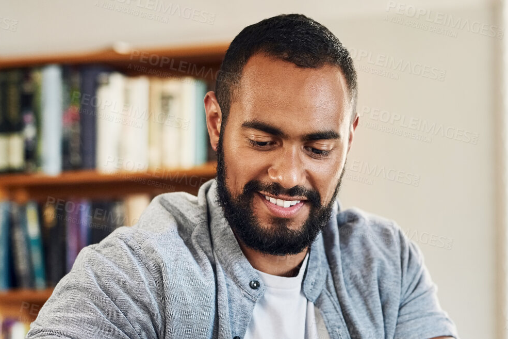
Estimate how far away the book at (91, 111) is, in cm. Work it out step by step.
Edge pixels: (92, 65), (84, 169)
Real size ≈ 33.0 cm
Size in pixels = √((92 − 84)² + (169 − 65)²) = 104 px
Focal length ≈ 800 px
Distance from the camera = focal length × real size ÷ size in pixels = 800 × 33.0 ÷ 104 = 253.8 cm
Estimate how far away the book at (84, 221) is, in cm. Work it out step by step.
Edge pixels: (84, 199), (84, 247)
Real size ≈ 15.2 cm
Size in pixels = 247 − 199 = 48 px
Distance from the camera = focal length × real size ÷ size in pixels = 800 × 15.2 ÷ 48 = 253.3 cm
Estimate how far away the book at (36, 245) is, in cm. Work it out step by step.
Edge pixels: (30, 201), (40, 289)
Real size ≈ 28.6 cm
Size in pixels = √((40 − 30)² + (289 − 201)²) = 89 px
Distance from the camera = focal length × real size ÷ size in pixels = 800 × 28.6 ÷ 89 = 257.1 cm
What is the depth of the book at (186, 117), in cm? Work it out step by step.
Edge pixels: (188, 77), (187, 168)
Real size ≈ 28.7 cm
Size in pixels = √((188 − 187)² + (168 − 77)²) = 91 px
Distance from the camera = focal length × real size ÷ size in pixels = 800 × 28.7 ÷ 91 = 252.3 cm
